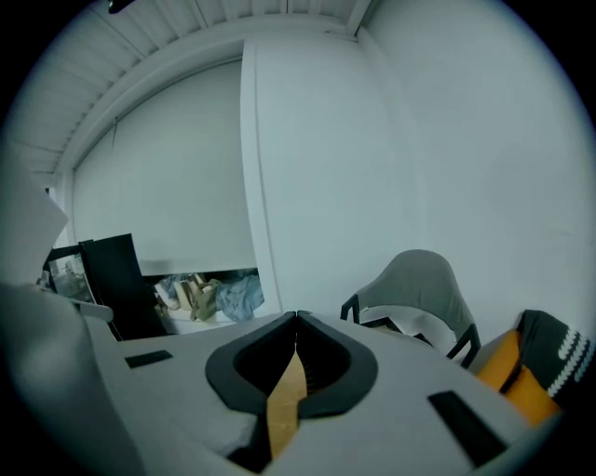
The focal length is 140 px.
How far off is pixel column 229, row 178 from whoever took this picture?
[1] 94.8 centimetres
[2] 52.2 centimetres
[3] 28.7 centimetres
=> [1]
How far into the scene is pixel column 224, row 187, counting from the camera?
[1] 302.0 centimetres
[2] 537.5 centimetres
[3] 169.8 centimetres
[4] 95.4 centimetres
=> [4]
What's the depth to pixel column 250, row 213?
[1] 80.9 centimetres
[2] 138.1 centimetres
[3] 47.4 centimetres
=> [1]
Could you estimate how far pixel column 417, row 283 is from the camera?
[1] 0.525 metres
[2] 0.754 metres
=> [1]
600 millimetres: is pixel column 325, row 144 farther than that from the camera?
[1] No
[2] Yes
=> [2]
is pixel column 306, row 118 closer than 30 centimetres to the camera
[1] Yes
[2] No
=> [2]
